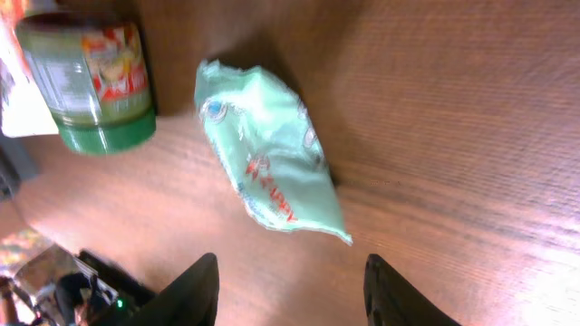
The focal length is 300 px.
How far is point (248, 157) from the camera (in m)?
0.167
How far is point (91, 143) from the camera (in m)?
0.206
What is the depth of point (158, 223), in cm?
35.9
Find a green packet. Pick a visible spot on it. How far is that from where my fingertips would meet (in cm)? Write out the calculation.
Where the fingertips would meet: at (286, 270), depth ≈ 9.5 cm
Green packet: at (252, 113), depth ≈ 16.0 cm
Ahead = object depth − fingertip depth = 16.0 − 9.5 = 6.5 cm
Right of the fingertips ≈ -1.9 cm
Down from the fingertips ≈ -6.1 cm
Straight-line distance = √(ahead² + right² + down²) = √(6.5² + (-1.9)² + (-6.1)²) = 9.1 cm
